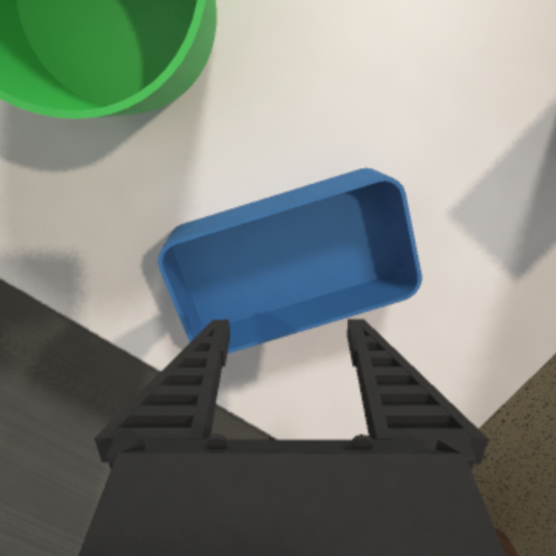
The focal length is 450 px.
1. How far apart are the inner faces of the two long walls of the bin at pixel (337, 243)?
5.4 cm
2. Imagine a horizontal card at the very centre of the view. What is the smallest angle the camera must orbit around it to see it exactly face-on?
21 deg
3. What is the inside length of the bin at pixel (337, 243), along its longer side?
10.5 cm
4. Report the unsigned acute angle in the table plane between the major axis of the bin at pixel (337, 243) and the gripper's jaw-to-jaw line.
16 deg
